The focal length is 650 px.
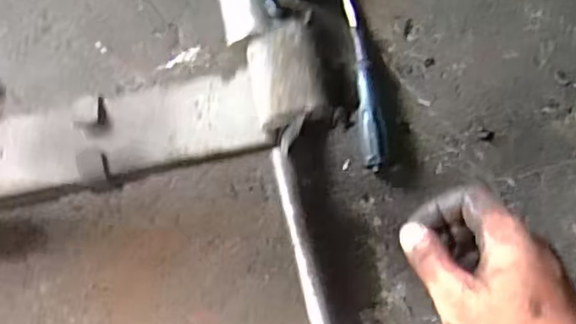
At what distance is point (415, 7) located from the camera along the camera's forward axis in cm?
66.5

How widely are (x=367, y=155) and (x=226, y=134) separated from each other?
16.0cm

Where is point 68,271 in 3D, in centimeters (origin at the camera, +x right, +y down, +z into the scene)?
(-19.8, 9.9, 58.8)

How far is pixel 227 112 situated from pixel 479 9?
319mm

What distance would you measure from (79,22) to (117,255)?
228mm

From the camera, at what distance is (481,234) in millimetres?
389

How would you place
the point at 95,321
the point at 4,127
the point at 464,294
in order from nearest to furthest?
the point at 464,294 < the point at 4,127 < the point at 95,321

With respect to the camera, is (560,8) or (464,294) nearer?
(464,294)

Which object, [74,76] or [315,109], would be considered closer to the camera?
[315,109]

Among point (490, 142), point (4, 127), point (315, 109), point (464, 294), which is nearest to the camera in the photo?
point (464, 294)

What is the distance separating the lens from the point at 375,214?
0.620m

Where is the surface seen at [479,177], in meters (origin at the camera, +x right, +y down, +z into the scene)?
(0.189, 0.015, 0.634)

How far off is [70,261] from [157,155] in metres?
0.160

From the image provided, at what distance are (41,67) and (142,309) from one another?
0.249 metres

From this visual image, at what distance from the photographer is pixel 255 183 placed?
2.016 feet

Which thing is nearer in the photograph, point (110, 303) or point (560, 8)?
point (110, 303)

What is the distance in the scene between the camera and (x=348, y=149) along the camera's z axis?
62.9cm

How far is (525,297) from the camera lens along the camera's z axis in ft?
1.145

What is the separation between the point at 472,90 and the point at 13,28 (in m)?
0.450

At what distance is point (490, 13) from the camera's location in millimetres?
670

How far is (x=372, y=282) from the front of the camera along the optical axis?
60.6 cm

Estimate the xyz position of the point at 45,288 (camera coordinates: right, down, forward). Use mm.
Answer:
(-218, 113, 583)

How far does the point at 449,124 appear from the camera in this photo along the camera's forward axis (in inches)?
25.32
